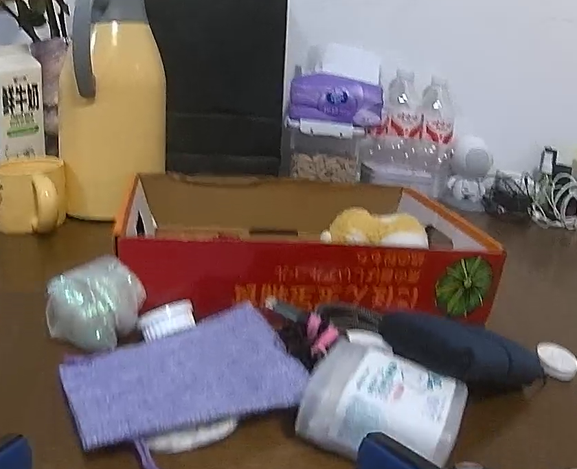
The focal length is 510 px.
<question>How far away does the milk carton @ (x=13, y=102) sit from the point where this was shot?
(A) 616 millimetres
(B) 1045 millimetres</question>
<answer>(A)</answer>
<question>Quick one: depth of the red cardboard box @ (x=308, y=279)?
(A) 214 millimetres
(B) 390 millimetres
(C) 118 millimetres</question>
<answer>(B)</answer>
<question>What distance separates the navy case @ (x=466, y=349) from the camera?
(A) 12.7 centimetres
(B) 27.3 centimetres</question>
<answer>(B)</answer>
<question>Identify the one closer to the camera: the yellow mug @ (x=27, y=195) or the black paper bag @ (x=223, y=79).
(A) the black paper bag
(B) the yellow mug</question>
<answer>(B)</answer>
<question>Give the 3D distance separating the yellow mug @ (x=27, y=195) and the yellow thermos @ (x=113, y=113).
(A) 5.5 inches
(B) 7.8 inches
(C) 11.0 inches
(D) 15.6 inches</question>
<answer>(A)</answer>
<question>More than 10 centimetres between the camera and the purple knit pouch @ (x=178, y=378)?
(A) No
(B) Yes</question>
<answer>(B)</answer>
